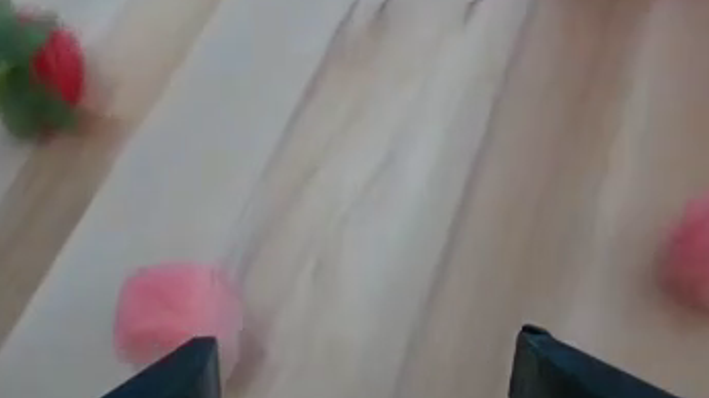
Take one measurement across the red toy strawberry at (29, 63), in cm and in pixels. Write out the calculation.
Actual size ~ 3.6 cm
Edges: (9, 131), (44, 13)
Size in pixels = sqrt((44 - 9)**2 + (131 - 13)**2) = 123 px
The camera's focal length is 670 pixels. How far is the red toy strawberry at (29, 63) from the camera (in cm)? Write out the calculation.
Depth = focal length * actual size / size in pixels = 670 * 3.6 / 123 = 19.6 cm
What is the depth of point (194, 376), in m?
0.089
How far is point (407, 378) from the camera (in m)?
0.153
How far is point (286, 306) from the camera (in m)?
0.167
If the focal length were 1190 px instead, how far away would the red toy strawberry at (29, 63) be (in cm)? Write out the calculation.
Depth = focal length * actual size / size in pixels = 1190 * 3.6 / 123 = 34.8 cm
